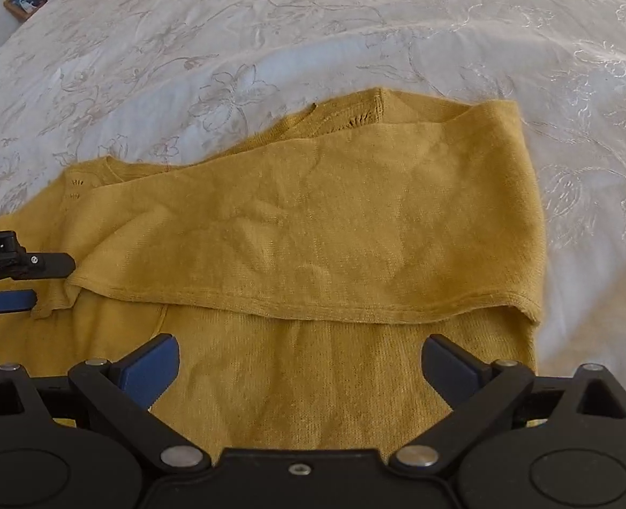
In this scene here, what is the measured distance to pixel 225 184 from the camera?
0.257 metres

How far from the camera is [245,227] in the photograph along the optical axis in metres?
0.234

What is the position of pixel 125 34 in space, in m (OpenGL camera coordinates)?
(-0.277, 0.327, -0.480)

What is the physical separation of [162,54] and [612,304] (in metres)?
0.472

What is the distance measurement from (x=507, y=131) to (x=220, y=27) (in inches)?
12.95

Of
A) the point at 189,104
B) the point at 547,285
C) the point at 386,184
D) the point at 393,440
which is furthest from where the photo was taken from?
the point at 189,104

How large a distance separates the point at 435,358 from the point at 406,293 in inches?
3.04

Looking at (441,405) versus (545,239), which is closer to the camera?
(441,405)

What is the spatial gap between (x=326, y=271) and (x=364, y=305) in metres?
0.028

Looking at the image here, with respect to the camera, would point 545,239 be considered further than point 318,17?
No

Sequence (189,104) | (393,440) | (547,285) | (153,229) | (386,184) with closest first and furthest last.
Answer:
(393,440), (547,285), (386,184), (153,229), (189,104)

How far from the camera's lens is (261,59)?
1.038ft

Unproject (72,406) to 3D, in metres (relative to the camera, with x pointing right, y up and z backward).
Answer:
(-0.056, -0.036, -0.076)

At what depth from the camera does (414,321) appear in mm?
183

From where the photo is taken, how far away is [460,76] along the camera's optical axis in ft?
0.834

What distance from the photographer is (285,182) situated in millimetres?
242

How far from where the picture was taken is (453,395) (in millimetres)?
103

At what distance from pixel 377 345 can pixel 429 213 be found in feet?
0.258

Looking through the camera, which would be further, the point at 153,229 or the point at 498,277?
the point at 153,229

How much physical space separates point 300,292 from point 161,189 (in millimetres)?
143

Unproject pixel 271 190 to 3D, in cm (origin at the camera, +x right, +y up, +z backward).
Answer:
(-2.6, 3.9, -24.2)

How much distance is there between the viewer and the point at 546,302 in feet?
0.575

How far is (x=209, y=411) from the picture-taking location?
18.8cm
